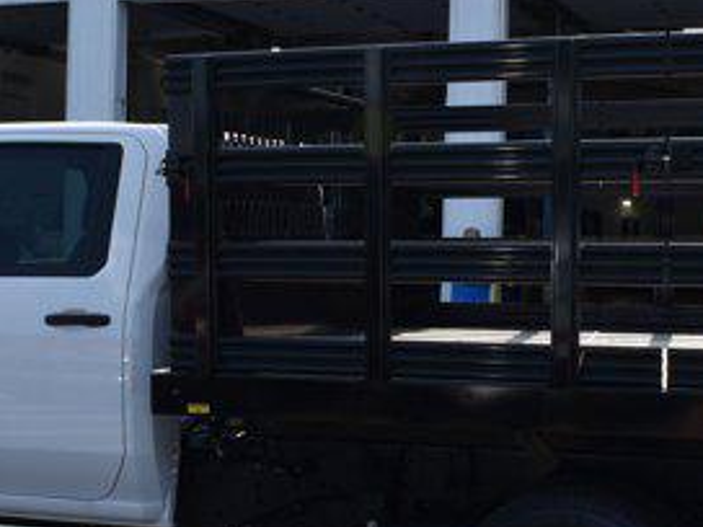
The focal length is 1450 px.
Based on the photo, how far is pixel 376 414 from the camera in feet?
16.3

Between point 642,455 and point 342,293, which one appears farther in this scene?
point 342,293

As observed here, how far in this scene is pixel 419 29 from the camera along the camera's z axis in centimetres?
2242

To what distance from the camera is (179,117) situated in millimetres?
5176

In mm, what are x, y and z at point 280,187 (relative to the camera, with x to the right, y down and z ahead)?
(-256, -273, 5248)

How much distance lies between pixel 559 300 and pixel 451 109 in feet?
2.64

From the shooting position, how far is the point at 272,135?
20.3ft

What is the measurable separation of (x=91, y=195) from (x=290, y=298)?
0.87 m

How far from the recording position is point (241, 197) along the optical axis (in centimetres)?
531

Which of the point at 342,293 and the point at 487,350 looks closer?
the point at 487,350

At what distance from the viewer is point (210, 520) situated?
5.50 m

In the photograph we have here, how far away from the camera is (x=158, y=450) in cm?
545

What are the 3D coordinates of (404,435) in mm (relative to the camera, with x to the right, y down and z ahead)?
(185, 599, 5026)

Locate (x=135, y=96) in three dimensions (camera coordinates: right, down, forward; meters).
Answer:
(-3.83, -2.95, 25.92)

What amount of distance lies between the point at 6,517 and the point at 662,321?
9.01 feet

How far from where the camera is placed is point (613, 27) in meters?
21.5

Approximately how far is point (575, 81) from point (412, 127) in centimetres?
62

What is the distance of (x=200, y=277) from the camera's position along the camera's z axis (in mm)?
5159

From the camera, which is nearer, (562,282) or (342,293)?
(562,282)

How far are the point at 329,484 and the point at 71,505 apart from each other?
1.07 meters

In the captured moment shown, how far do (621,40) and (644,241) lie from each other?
65 centimetres
